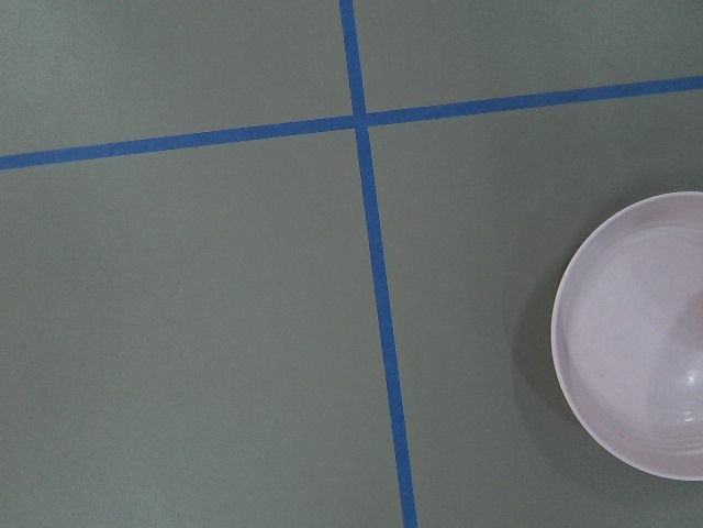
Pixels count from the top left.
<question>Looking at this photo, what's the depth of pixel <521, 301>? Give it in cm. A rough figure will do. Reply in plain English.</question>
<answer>38 centimetres, roughly.</answer>
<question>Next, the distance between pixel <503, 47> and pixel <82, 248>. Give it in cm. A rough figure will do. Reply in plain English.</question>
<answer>They're about 34 centimetres apart.</answer>
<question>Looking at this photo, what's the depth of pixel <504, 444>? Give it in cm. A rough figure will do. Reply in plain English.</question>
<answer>Close to 37 centimetres.</answer>
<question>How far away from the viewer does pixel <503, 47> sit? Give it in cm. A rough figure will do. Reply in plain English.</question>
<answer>About 38 centimetres from the camera.</answer>
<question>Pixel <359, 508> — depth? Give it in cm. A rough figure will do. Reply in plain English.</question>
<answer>37 centimetres.</answer>
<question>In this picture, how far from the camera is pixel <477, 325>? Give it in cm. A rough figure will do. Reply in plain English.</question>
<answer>It's 38 centimetres away.</answer>
